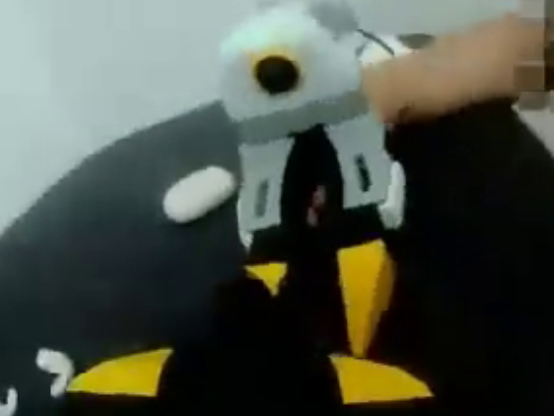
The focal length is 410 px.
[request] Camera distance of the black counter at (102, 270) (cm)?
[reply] 32 cm
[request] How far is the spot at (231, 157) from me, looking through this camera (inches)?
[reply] 17 in
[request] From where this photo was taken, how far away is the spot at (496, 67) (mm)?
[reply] 275 mm
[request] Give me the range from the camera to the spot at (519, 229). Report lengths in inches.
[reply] 7 in
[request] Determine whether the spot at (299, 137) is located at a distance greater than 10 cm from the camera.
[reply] yes
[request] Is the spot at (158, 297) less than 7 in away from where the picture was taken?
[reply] no
